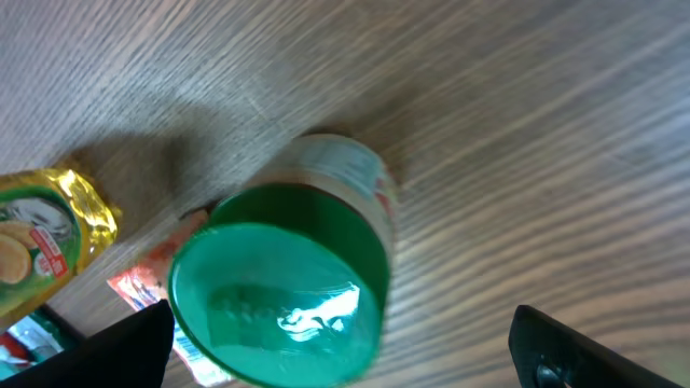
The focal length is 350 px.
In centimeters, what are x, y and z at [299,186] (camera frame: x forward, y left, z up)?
(10.7, 1.3, 0.2)

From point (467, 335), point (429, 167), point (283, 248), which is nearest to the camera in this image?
point (283, 248)

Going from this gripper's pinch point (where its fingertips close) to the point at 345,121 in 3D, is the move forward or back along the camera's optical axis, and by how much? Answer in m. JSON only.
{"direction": "forward", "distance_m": 0.063}

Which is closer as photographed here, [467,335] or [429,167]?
[429,167]

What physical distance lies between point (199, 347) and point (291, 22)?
5.04 inches

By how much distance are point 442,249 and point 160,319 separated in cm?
13.1

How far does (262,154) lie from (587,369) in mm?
147

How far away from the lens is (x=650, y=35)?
0.404ft

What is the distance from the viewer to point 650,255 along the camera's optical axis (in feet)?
0.515

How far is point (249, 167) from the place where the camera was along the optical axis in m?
0.178

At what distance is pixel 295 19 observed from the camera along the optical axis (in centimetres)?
14.4

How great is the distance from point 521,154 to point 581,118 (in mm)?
26

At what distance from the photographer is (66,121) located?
189mm

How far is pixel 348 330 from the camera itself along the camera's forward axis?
0.318 ft

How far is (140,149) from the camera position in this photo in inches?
7.35

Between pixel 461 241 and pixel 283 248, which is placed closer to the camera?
pixel 283 248

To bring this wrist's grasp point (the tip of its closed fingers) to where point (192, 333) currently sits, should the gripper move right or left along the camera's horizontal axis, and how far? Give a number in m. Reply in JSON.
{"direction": "left", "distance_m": 0.047}

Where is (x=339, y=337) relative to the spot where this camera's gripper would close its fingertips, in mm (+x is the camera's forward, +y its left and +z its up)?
(4, 0, -6)

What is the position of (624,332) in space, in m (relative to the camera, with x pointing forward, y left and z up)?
(0.177, -0.145, -0.071)

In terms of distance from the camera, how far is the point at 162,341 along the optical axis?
8.9 cm

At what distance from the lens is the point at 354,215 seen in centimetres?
10.6

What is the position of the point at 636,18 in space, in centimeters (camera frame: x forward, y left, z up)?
(12.2, -10.4, 6.1)

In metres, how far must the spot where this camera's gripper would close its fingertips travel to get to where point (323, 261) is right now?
0.018

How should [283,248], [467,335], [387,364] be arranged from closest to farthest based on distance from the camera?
1. [283,248]
2. [467,335]
3. [387,364]

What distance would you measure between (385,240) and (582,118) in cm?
9.7

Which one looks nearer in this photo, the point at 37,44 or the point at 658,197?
the point at 658,197

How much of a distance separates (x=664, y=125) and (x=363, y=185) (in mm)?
120
